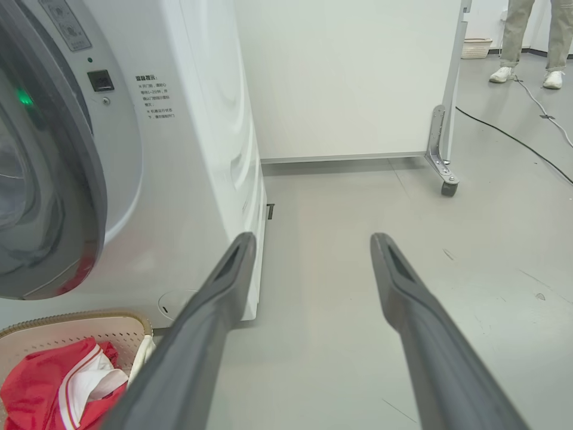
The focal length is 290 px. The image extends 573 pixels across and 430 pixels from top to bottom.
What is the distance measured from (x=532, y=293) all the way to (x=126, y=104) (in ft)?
2.21

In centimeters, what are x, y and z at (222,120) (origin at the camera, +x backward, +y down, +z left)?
(-37.2, -11.8, 8.1)

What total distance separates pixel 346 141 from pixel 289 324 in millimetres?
588

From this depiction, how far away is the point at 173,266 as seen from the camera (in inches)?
16.33

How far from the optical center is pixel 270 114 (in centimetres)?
85.5

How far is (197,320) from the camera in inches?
2.67

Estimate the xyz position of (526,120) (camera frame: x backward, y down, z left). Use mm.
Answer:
(-1151, -390, -984)

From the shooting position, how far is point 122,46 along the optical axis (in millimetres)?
250

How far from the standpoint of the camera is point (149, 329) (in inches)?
15.17

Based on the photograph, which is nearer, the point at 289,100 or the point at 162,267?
the point at 162,267

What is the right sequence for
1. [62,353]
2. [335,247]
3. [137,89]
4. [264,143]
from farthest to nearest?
[264,143] → [335,247] → [62,353] → [137,89]

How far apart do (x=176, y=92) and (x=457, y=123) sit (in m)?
1.25

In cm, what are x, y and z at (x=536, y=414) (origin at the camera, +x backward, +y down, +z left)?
(-35.3, 25.7, -32.1)

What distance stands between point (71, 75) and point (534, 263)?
772mm

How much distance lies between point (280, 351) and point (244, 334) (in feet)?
0.24

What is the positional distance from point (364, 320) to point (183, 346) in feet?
1.59

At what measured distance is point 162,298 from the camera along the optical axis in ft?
1.50

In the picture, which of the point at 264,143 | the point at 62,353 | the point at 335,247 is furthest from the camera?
the point at 264,143

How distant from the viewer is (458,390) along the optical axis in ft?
0.17

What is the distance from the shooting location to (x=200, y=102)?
0.978ft

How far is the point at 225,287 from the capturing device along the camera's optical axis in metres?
0.08

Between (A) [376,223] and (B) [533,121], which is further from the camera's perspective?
(B) [533,121]

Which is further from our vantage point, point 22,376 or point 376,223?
point 376,223
